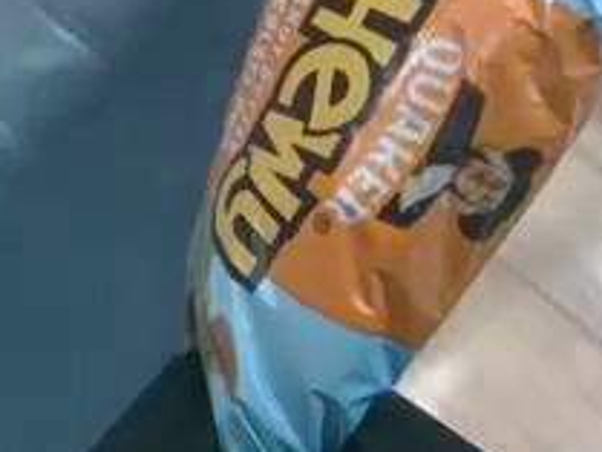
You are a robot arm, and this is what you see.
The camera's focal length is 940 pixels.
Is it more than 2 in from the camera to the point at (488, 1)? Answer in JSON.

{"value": true}

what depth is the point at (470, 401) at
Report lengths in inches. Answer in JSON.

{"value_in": 13}

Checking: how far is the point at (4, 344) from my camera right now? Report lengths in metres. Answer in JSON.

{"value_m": 0.27}

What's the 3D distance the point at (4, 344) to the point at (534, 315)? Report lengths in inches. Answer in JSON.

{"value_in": 7}

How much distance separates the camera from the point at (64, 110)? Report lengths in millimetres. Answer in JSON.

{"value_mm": 302}

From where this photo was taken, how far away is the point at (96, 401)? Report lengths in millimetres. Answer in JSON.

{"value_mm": 277}

